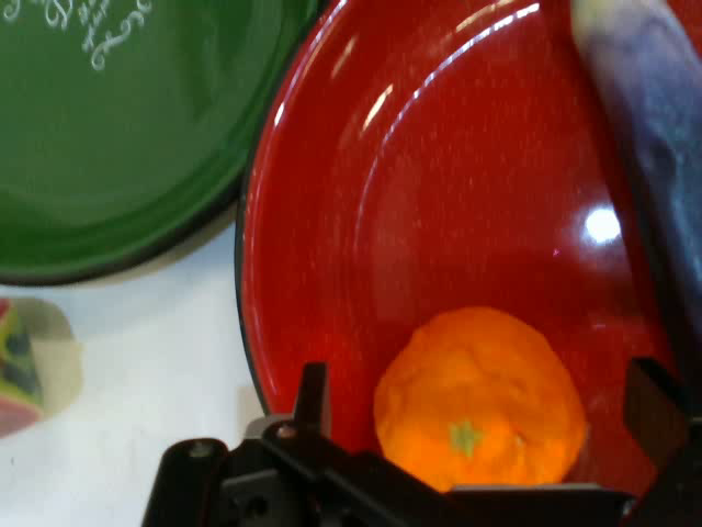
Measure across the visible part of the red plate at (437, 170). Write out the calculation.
Physical span ~ 13.1 cm
Opposite edges: (248, 194), (641, 252)
Span in the image = sqrt((641 - 248)**2 + (252 - 194)**2) = 397 px
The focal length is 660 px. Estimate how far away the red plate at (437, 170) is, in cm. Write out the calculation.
Depth = focal length * physical span / span in the image = 660 * 13.1 / 397 = 21.8 cm
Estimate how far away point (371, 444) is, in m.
0.235
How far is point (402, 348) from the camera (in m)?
0.238
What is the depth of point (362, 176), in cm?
23.8
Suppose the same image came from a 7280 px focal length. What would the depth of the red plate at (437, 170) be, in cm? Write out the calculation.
Depth = focal length * physical span / span in the image = 7280 * 13.1 / 397 = 240.2 cm
